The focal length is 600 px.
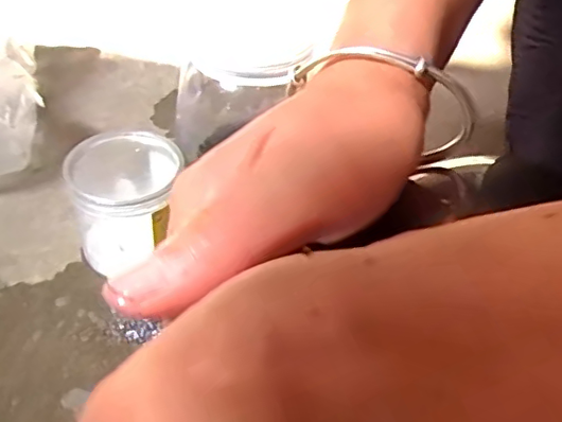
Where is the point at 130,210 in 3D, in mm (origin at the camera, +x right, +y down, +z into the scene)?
(-104, 0, 418)

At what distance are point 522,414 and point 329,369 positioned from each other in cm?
2.5

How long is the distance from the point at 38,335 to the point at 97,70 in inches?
14.32

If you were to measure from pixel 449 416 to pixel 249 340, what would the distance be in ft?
0.09

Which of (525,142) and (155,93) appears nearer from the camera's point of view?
(525,142)

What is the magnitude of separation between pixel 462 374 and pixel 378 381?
11mm

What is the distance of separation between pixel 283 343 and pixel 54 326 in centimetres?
39.4

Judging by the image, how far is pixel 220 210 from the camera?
148 mm

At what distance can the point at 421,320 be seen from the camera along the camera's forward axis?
0.08 meters

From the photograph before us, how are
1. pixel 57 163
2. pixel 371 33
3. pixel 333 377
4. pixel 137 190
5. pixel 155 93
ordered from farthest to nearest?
pixel 155 93
pixel 57 163
pixel 137 190
pixel 371 33
pixel 333 377

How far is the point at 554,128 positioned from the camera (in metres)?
0.30

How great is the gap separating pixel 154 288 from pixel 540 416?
0.09m

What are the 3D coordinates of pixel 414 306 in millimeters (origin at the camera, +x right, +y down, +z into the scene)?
(18, 13, 83)

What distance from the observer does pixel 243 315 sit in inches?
3.44

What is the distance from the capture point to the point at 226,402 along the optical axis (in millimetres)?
82

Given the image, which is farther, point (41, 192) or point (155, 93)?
point (155, 93)

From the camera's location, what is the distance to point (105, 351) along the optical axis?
1.386 ft

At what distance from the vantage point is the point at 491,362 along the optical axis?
7.9 cm

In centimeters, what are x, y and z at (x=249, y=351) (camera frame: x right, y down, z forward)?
(-0.4, 1.9, 8.3)

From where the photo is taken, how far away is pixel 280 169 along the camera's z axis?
153 millimetres

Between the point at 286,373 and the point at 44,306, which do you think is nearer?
the point at 286,373

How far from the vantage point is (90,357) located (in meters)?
0.42

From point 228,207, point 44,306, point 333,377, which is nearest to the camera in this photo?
point 333,377
